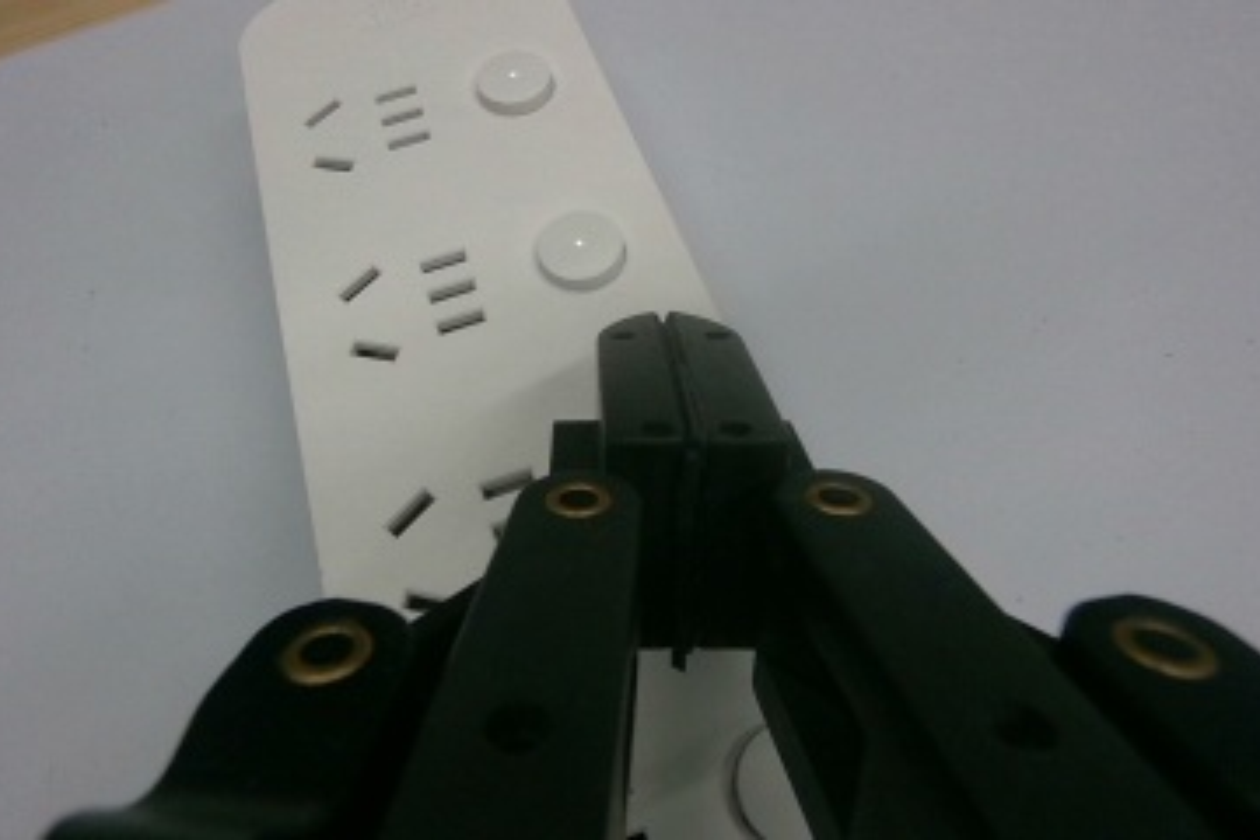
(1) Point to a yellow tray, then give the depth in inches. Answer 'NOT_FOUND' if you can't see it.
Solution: NOT_FOUND
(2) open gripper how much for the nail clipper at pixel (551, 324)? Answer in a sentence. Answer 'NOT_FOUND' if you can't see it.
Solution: NOT_FOUND
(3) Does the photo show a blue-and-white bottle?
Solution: no
